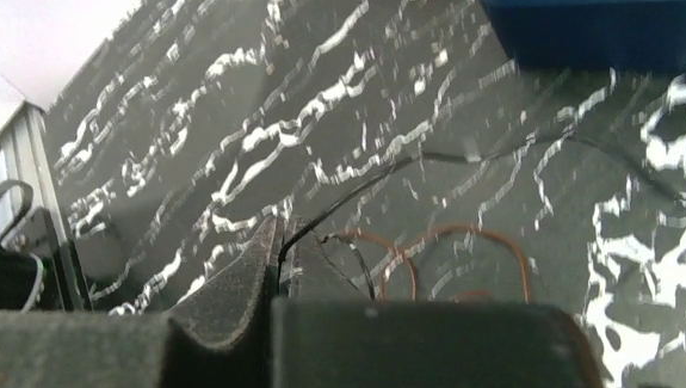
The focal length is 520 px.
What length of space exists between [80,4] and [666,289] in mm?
664

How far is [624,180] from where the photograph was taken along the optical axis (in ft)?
0.755

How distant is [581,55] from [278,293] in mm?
215

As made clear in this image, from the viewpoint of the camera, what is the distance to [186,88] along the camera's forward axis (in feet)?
1.496

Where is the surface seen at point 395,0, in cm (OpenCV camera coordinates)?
(3.6, -13.5, 35.5)

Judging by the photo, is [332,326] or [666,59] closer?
[332,326]

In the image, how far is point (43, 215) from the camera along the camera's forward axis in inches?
19.50

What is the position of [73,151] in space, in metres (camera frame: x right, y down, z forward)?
(-0.287, -0.045, 0.530)

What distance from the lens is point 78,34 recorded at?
62.7 cm

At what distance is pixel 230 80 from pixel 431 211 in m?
0.229

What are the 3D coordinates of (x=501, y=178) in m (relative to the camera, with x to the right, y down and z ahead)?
(0.078, -0.008, 0.261)

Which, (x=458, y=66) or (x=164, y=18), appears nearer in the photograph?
(x=458, y=66)

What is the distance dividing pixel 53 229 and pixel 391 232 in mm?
366

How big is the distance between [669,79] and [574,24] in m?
0.050

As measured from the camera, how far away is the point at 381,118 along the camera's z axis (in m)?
0.319

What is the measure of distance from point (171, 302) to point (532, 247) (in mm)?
238

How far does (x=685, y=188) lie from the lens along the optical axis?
21.7 centimetres

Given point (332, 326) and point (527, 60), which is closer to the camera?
point (332, 326)

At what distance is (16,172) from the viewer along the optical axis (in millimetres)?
593

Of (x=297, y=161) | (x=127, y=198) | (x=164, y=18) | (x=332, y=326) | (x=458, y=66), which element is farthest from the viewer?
(x=164, y=18)

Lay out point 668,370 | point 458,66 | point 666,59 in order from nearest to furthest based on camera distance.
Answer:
point 668,370
point 666,59
point 458,66

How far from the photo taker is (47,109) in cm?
62.0

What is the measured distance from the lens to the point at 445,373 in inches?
1.27
